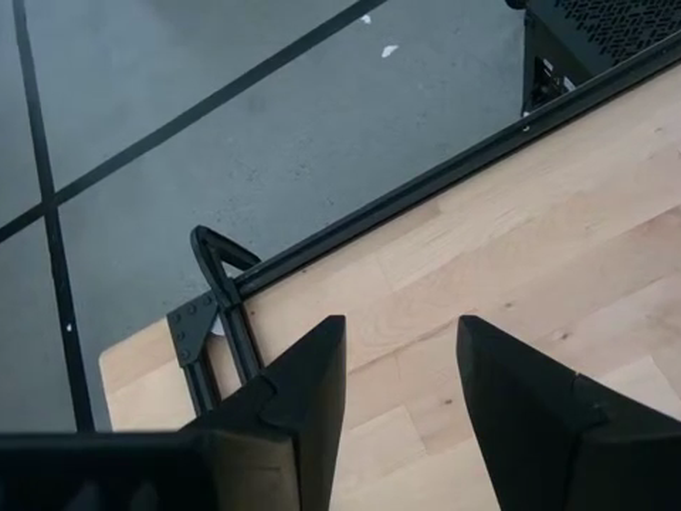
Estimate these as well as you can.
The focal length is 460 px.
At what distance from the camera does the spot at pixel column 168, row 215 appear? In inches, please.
68.1 inches.
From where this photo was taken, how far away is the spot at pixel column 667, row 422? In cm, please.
5.8 centimeters.
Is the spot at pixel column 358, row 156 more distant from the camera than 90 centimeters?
Yes.
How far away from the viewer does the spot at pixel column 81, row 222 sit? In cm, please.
188.1 centimeters.
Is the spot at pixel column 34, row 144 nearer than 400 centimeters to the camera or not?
Yes.
